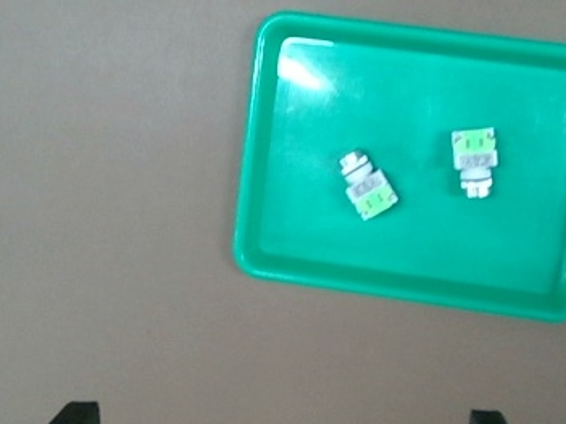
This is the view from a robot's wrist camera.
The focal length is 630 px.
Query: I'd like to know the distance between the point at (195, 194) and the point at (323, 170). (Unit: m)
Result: 0.130 metres
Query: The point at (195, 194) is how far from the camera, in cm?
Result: 63.0 centimetres
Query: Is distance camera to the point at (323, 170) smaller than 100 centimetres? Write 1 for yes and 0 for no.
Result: 1
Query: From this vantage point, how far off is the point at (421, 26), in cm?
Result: 57.3 centimetres
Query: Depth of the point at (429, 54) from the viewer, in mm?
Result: 573 millimetres
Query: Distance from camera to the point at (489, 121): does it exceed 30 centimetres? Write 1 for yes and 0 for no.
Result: 1
